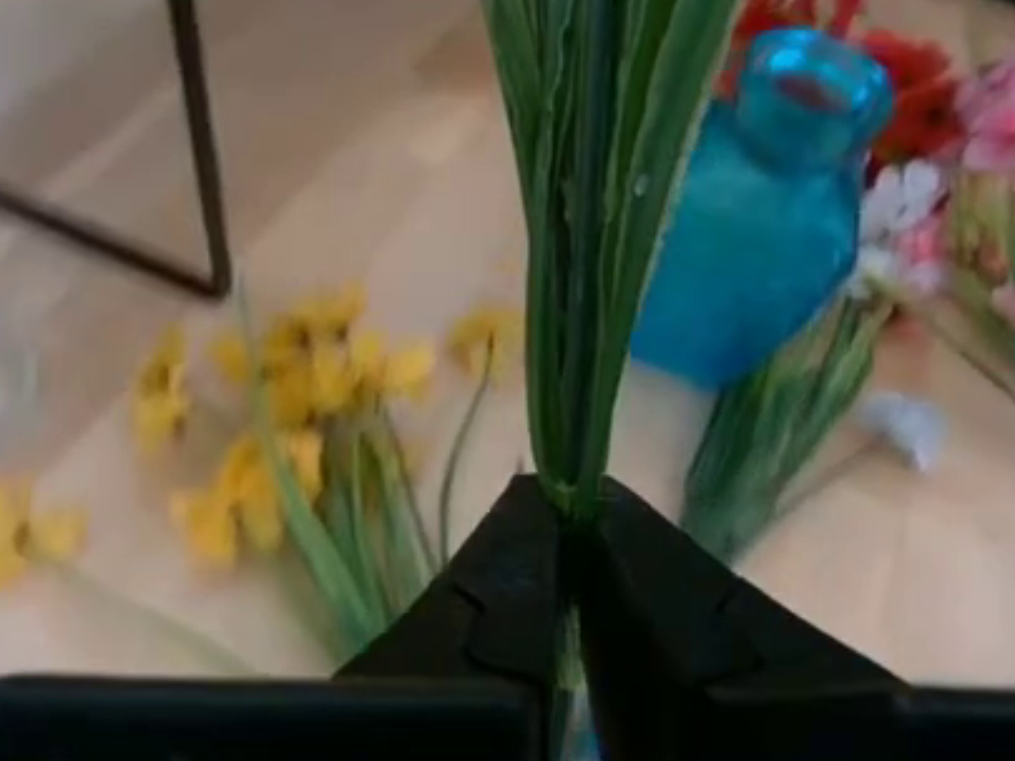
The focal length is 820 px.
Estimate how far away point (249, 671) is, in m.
0.25
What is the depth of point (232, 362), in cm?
30.7
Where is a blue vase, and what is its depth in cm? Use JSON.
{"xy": [759, 239], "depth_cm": 25.7}
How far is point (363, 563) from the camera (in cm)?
24.6
